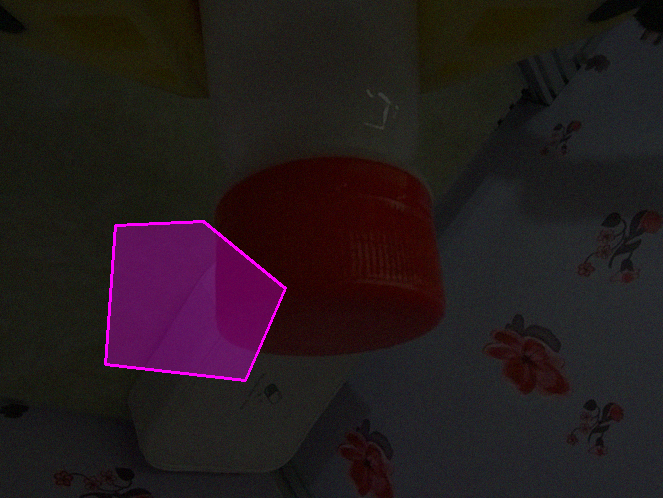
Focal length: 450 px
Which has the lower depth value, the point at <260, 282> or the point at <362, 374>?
The point at <260, 282>
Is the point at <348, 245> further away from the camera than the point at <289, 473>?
No
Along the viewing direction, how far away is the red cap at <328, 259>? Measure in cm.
Roughly 6.1 cm
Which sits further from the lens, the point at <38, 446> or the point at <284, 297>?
The point at <38, 446>
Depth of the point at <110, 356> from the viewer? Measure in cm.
Roughly 51.0 cm
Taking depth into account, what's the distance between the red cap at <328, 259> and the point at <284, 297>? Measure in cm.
Roughly 0.8 cm
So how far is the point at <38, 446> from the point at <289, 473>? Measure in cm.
Roughly 37.6 cm
